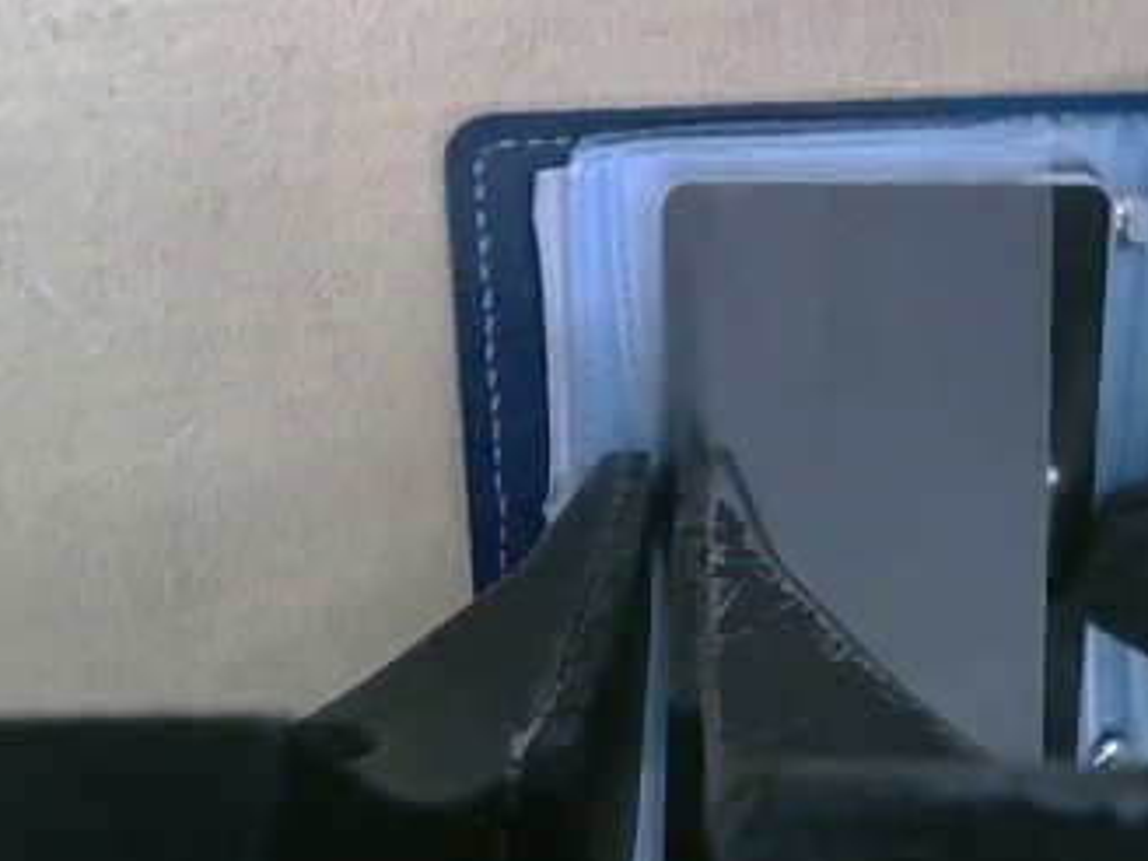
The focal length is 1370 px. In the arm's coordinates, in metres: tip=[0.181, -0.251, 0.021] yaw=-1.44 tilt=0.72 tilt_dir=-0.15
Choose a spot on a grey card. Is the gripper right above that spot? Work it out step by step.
Grey card: pixel (883, 418)
Going straight down, the gripper lands at: (646, 449)
Error right in the picture ≈ 0.028 m
Error up in the picture ≈ 0.002 m
Picture right, in the arm's axes = (cos(yaw), sin(yaw)) = (cos(-1.44), sin(-1.44)) = (0.130, -0.991)
Picture up, in the arm's axes = (-sin(yaw), cos(yaw)) = (0.991, 0.130)
Move = error right · picture right + error up · picture up = 0.028 · (0.130, -0.991) + 0.002 · (0.991, 0.130) = (0.006, -0.027) m
New position = tip + move = (0.181, -0.251) + (0.006, -0.027) = (0.187, -0.278) m
Length of the move = √(0.006² + (-0.027)²) = 0.028 m
Lined up (within 0.02 m)? 0.028 ≥ 0.02, so no
